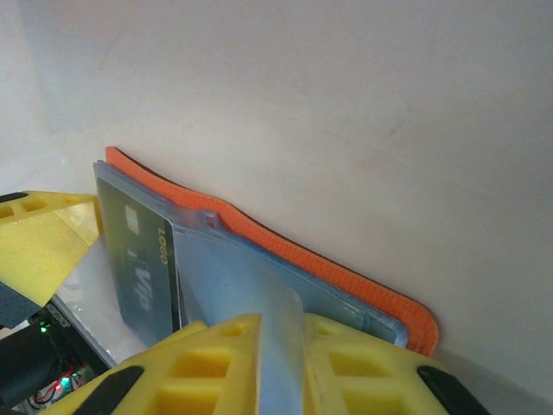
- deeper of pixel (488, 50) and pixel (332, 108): pixel (332, 108)
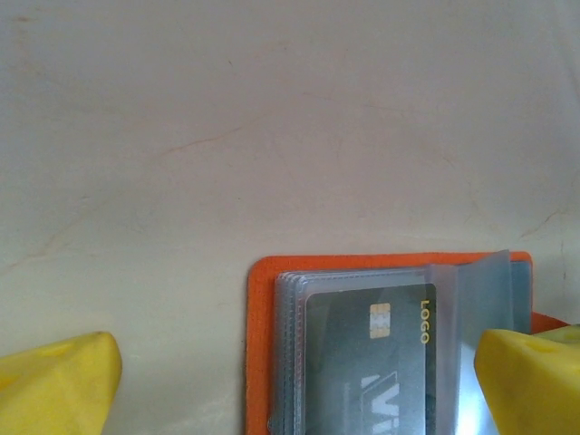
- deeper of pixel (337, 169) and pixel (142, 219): pixel (337, 169)
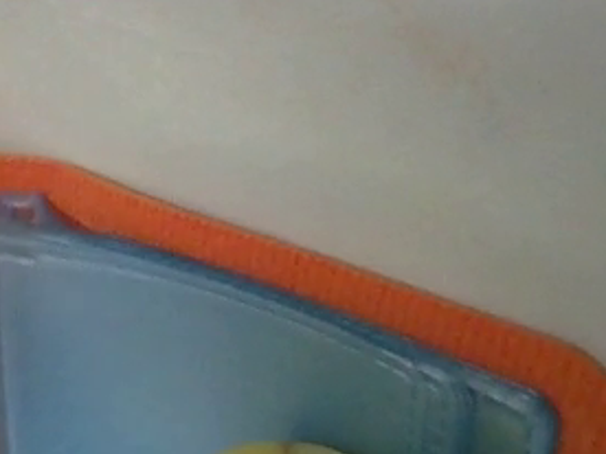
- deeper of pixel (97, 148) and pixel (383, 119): pixel (97, 148)
